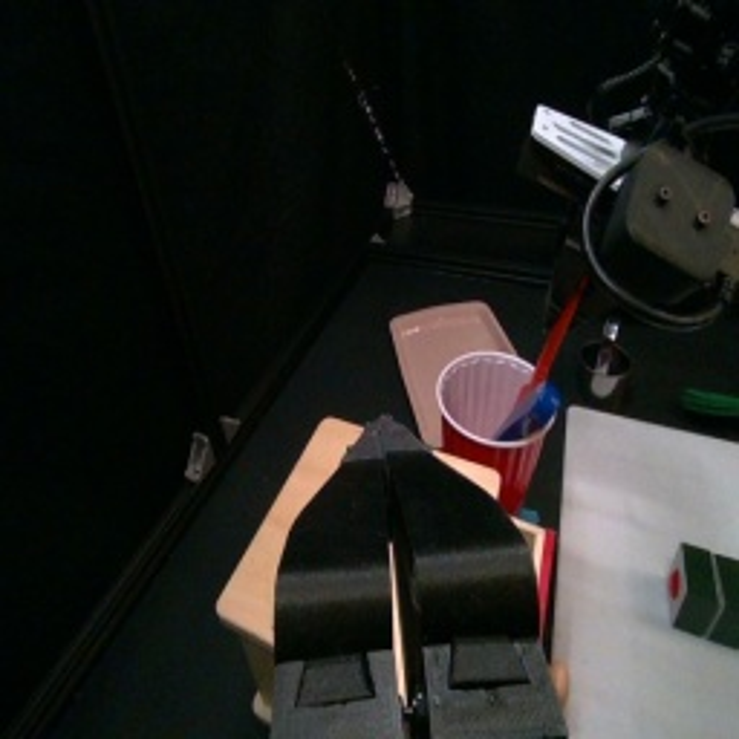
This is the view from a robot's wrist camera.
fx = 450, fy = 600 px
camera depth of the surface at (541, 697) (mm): 65
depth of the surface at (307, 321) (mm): 660
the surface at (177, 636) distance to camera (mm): 389
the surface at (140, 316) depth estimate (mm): 418
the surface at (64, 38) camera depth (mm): 333
